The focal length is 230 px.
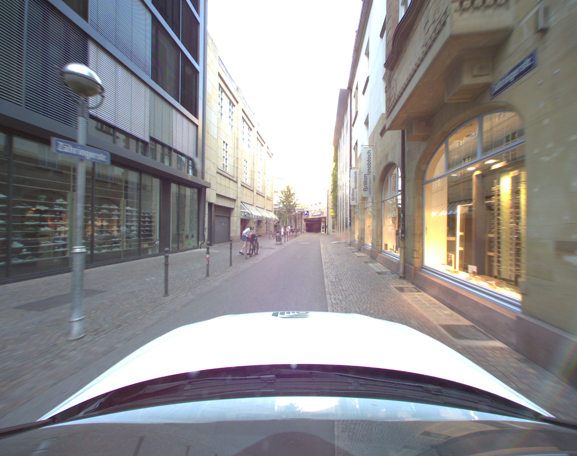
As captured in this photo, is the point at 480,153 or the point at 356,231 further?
the point at 356,231

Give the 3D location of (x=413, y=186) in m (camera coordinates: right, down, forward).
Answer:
(3.22, -1.05, 5.93)

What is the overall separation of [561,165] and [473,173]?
87.1 inches

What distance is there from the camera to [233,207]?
2080 centimetres

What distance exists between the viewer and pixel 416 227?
19.3 feet

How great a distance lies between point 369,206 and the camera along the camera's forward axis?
12121 mm

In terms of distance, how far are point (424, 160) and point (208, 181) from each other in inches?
527

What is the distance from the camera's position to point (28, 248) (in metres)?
7.24

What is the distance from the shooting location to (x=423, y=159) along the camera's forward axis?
18.0ft

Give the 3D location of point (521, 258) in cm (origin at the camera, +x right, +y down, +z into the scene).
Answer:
(272, 35, 270)

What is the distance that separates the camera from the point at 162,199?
11078 millimetres

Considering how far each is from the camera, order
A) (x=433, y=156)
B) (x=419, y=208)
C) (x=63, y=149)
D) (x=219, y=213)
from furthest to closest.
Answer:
1. (x=219, y=213)
2. (x=419, y=208)
3. (x=433, y=156)
4. (x=63, y=149)

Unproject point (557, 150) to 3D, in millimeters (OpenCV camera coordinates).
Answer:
(2657, -757, 2269)

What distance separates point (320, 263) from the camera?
9.25m

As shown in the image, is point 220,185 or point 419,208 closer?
point 419,208

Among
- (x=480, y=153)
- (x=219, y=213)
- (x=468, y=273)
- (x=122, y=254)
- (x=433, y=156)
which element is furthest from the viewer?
(x=219, y=213)

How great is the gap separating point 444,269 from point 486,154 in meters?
2.61

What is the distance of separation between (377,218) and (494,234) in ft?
19.8

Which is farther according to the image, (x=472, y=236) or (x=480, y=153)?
(x=472, y=236)

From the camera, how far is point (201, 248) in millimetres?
14610

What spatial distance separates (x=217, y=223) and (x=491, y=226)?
57.7 ft

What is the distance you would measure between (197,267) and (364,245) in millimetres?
9279

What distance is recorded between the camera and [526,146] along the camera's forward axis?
8.63 ft
